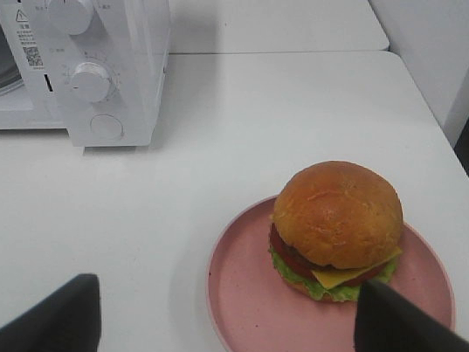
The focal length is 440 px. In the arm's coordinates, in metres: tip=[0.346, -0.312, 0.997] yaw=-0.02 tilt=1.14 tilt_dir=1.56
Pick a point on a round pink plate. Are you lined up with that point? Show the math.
Round pink plate: at (250, 335)
Where the gripper would land if lowered vertically: below the image
Gap right in the image ≈ 0.019 m
Gap up in the image ≈ 0.106 m
Image right, in the arm's axes = (cos(yaw), sin(yaw)) = (cos(-0.02), sin(-0.02)) = (1.000, -0.020)
Image up, in the arm's axes = (-sin(yaw), cos(yaw)) = (0.020, 1.000)
Move = gap right × image right + gap up × image up = 0.019 × (1.000, -0.020) + 0.106 × (0.020, 1.000) = (0.021, 0.106) m
New position = tip + move = (0.346, -0.312) + (0.021, 0.106) = (0.367, -0.206) m
Length of the move = √(0.021² + 0.106²) = 0.108 m
Lined up (within 0.02 m)? 0.108 ≥ 0.02, so no
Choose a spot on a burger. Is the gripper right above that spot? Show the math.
Burger: at (337, 227)
Where the gripper would land if lowered vertically: below the image
Gap right in the image ≈ 0.084 m
Gap up in the image ≈ 0.153 m
Image right, in the arm's axes = (cos(yaw), sin(yaw)) = (cos(-0.02), sin(-0.02)) = (1.000, -0.020)
Image up, in the arm's axes = (-sin(yaw), cos(yaw)) = (0.020, 1.000)
Move = gap right × image right + gap up × image up = 0.084 × (1.000, -0.020) + 0.153 × (0.020, 1.000) = (0.087, 0.151) m
New position = tip + move = (0.346, -0.312) + (0.087, 0.151) = (0.433, -0.161) m
Length of the move = √(0.087² + 0.151²) = 0.174 m
Lined up (within 0.02 m)? 0.174 ≥ 0.02, so no
